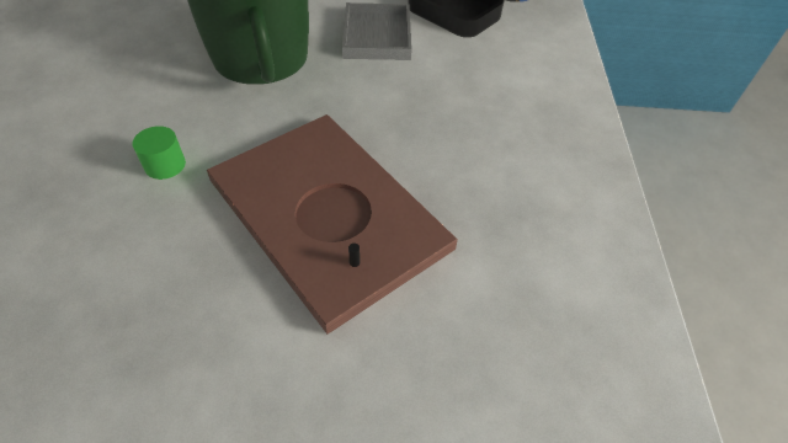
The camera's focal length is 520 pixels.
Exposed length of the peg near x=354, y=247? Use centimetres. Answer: 1.5 centimeters
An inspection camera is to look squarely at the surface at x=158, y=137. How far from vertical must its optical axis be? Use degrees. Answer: 0°
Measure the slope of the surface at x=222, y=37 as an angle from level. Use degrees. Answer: 86°
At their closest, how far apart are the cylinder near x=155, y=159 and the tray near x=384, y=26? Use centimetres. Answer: 15.5 centimeters
